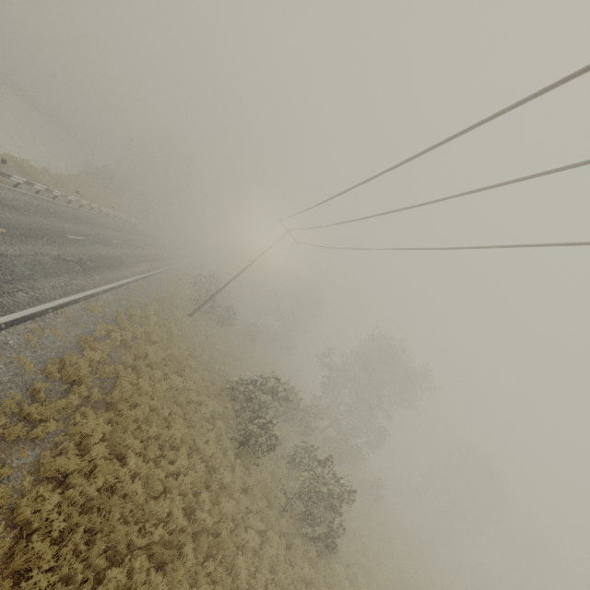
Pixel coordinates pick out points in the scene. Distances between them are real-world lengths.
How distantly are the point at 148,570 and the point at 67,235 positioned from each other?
17317 millimetres

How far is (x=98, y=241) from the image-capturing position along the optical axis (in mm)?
21031

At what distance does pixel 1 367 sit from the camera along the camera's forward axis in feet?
24.8

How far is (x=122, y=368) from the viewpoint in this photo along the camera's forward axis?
1134 centimetres

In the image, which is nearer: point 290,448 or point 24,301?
point 24,301

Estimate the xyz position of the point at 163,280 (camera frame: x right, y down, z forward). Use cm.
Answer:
(-1295, -141, 2908)

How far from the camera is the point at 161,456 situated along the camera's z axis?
31.9 feet

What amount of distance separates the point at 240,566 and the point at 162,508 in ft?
10.4

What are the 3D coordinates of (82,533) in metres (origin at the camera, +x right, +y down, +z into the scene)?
(-4.25, 4.76, 5.89)

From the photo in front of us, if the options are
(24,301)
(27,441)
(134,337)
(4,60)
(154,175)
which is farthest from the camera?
(4,60)

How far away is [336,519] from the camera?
17562mm

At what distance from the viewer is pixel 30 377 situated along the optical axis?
8.05 m

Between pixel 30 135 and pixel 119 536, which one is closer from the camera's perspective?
pixel 119 536

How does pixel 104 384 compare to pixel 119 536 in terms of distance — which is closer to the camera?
pixel 119 536

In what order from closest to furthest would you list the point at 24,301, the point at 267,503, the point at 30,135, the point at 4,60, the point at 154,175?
the point at 24,301 → the point at 267,503 → the point at 30,135 → the point at 154,175 → the point at 4,60

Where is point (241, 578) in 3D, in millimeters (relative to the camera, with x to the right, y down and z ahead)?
(-1481, 7920, 8242)

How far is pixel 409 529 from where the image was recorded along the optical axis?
1308 inches

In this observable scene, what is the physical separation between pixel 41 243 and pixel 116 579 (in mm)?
13960
